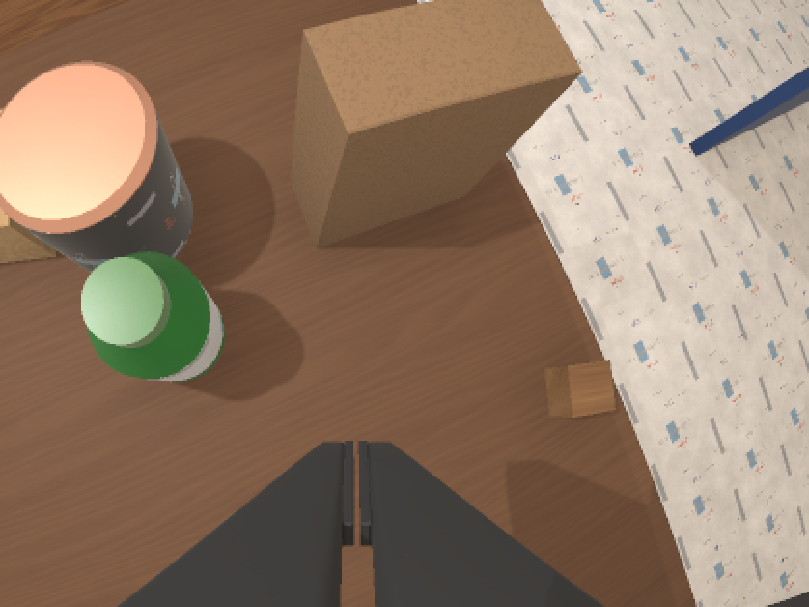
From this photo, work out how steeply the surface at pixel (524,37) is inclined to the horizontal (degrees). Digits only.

0

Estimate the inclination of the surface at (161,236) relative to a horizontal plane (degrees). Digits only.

90

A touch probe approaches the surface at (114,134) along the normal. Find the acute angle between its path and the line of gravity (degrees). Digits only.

0

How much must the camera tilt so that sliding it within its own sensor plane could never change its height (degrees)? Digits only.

15

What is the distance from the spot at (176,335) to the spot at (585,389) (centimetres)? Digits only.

21

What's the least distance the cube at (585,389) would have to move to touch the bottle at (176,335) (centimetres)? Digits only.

18

